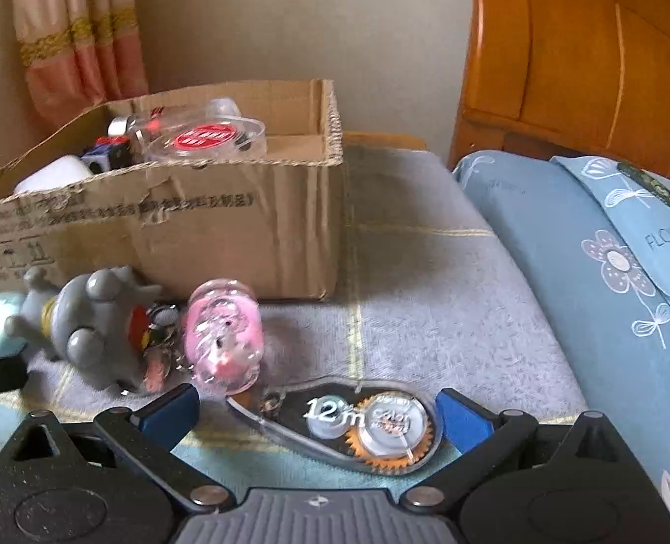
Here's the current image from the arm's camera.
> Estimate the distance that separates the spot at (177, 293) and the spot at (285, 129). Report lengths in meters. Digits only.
0.246
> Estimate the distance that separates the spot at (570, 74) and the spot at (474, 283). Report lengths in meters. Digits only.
0.695
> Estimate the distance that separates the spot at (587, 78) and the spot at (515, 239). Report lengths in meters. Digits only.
0.493
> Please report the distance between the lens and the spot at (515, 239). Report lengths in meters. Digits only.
0.462
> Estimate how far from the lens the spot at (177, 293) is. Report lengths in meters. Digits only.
0.176
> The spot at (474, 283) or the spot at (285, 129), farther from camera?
spot at (285, 129)
